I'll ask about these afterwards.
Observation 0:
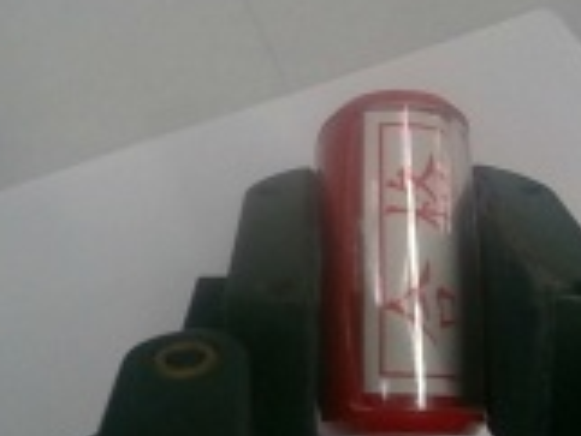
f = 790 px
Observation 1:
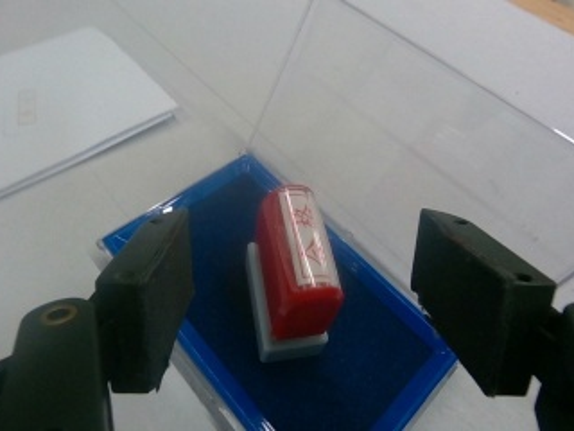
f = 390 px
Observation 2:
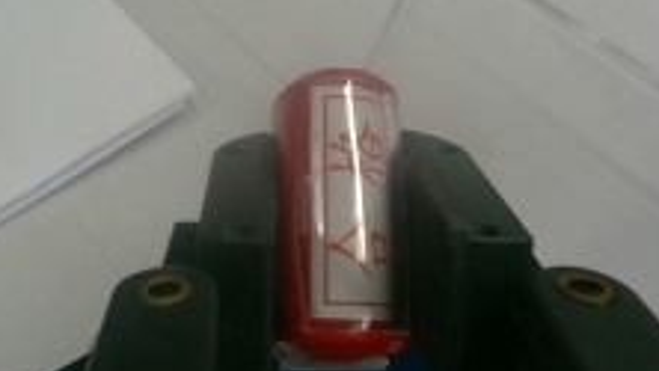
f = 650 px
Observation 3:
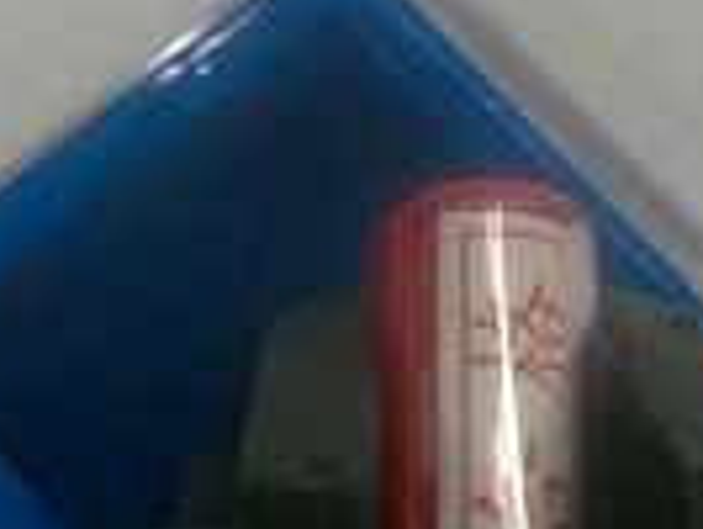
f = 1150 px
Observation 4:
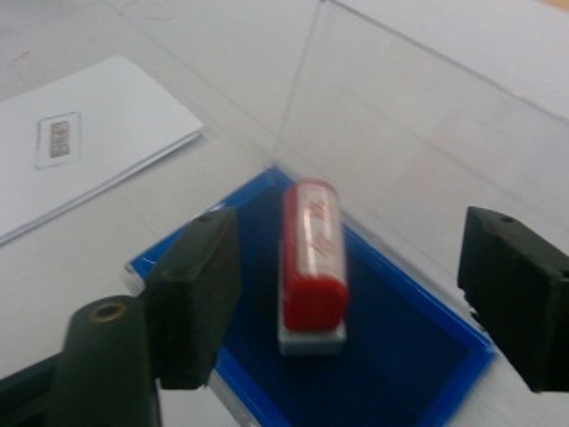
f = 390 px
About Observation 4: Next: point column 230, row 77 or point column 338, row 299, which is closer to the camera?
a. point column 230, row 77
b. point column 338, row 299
b
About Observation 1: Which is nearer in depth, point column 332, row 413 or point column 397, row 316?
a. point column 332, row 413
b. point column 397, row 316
a
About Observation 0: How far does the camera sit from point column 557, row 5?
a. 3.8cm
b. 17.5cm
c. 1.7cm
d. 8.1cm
b
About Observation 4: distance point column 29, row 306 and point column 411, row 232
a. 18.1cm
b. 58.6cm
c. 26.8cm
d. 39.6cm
a
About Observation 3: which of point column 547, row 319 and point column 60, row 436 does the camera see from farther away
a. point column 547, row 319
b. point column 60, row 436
b
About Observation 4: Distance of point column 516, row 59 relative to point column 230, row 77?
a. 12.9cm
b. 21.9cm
b
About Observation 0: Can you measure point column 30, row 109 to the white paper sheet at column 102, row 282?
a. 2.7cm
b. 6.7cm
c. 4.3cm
c
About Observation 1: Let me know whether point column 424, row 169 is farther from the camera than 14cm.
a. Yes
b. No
a
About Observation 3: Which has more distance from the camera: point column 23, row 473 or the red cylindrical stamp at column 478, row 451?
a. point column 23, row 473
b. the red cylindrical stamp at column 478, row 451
a
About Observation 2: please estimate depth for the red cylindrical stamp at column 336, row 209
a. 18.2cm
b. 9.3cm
b
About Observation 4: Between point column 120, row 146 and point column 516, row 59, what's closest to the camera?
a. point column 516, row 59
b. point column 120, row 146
b
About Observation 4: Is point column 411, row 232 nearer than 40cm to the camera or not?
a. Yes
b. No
a
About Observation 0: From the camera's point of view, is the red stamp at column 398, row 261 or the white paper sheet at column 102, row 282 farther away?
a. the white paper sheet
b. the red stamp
a
